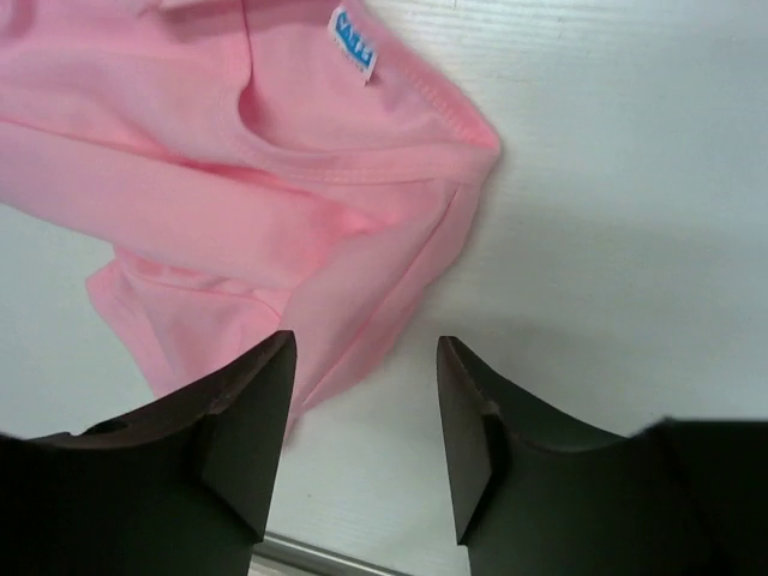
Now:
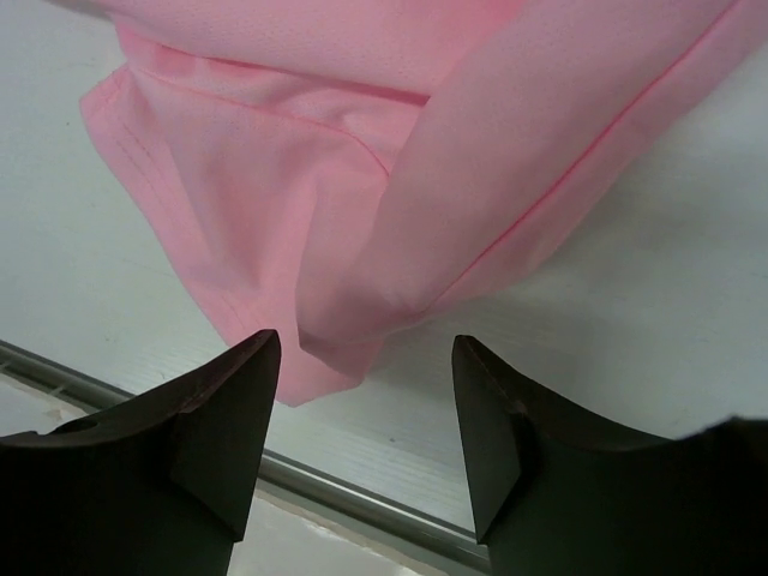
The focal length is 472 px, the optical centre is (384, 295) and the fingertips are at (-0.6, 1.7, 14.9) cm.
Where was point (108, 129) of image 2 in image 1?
[105, 296]
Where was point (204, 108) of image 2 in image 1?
[168, 291]
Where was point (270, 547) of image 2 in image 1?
out of view
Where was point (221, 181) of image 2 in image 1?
[182, 328]
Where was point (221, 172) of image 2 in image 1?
[182, 322]
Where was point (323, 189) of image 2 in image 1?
[245, 330]
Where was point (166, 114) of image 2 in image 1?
[144, 294]
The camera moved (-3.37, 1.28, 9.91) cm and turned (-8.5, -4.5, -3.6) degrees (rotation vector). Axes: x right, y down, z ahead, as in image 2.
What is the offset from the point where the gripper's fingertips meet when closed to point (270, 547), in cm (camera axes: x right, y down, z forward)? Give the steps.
In image 1: out of view, so can't triangulate
Depth by eye ≈ 28.6 cm
Right of the camera ≈ -7.0 cm
Down from the camera ≈ 15.5 cm
From the fingertips = (right, down, depth) - fingertips = (-7.0, 15.5, 28.6) - (-0.6, 1.7, 14.9) = (-6.4, 13.8, 13.7) cm
Would closing now pinch that exact spot? no
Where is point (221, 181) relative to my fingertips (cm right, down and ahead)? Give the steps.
In image 1: (182, 328)
Lens distortion: small
Without the rotation = (182, 328) rotated by (8.5, 4.5, 3.6) degrees = (225, 247)
Shift in y = 247 - 181 = 66 px
Pixels from centre = 247 - 295 = -48 px
Depth = (focal length · move down - pixels from centre · move ahead) / shift = (472 · 1.28 - (-48) · 9.91) / 66 = (604.16 - (-475.68)) / 66 = 1079.84 / 66 = 16.4 cm
Right of the camera = (x - centre x) · depth / focal length = (221 - 384) · 16.4 / 472 = -5.7 cm
Down from the camera = (y - centre y) · depth / focal length = (181 - 295) · 16.4 / 472 = -4.0 cm
From the fingertips = (right, down, depth) - fingertips = (-5.7, -4.0, 16.4) - (-0.6, 1.7, 14.9) = (-5.1, -5.7, 1.5) cm
Would closing now pinch that exact spot? no
